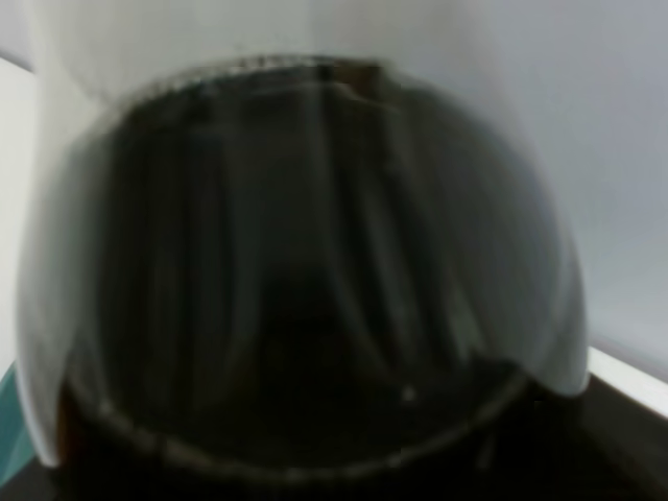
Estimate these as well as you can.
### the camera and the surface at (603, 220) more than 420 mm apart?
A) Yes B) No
B) No

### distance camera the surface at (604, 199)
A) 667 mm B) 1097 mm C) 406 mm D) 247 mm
D) 247 mm

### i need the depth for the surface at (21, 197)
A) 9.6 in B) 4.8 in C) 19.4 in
A) 9.6 in

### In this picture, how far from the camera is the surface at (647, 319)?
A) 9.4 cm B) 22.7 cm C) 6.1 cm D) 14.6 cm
B) 22.7 cm

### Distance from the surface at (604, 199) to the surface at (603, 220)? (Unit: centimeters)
0.8 cm.

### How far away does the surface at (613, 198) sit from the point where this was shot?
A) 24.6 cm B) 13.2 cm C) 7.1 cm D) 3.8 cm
A) 24.6 cm

